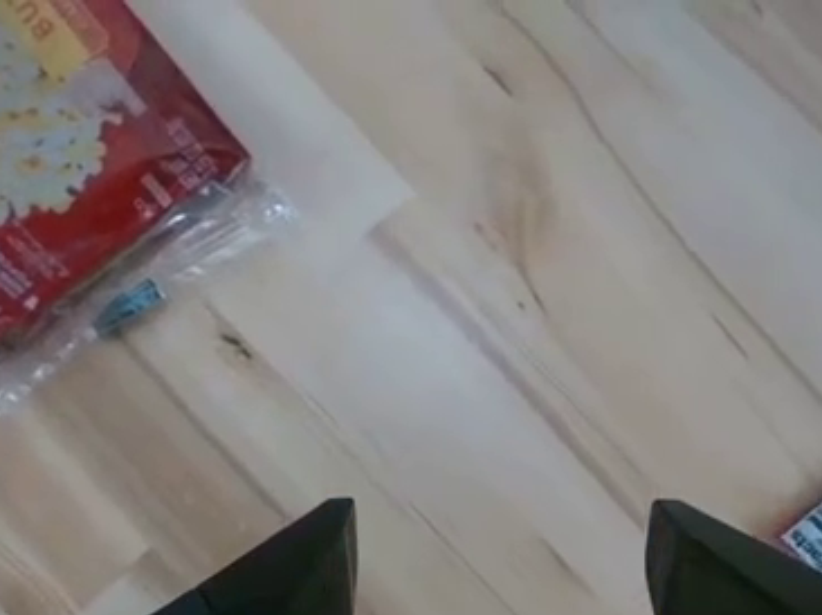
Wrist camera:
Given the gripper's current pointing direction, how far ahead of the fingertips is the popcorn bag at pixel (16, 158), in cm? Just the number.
11.9
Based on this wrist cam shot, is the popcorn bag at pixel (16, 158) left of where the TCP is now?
Yes.
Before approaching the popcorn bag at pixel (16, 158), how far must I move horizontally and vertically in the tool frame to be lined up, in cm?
13.1 left, 5.0 up
